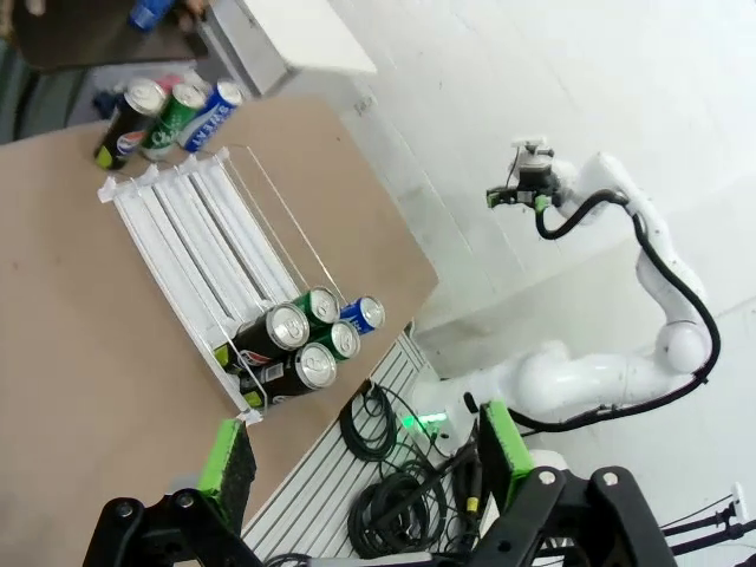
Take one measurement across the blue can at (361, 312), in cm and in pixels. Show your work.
Actual span ~ 4.8 cm
Endpoints: (356, 300), (371, 331)
Span in the image = sqrt((371 - 356)**2 + (331 - 300)**2) = 34 px
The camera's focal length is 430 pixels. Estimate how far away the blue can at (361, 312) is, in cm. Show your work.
Depth = focal length * actual span / span in the image = 430 * 4.8 / 34 = 60.7 cm
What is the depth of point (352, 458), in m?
0.857
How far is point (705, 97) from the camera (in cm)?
127.5
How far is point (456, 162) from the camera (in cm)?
192.3
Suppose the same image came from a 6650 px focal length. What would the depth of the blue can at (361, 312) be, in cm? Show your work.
Depth = focal length * actual span / span in the image = 6650 * 4.8 / 34 = 938.8 cm
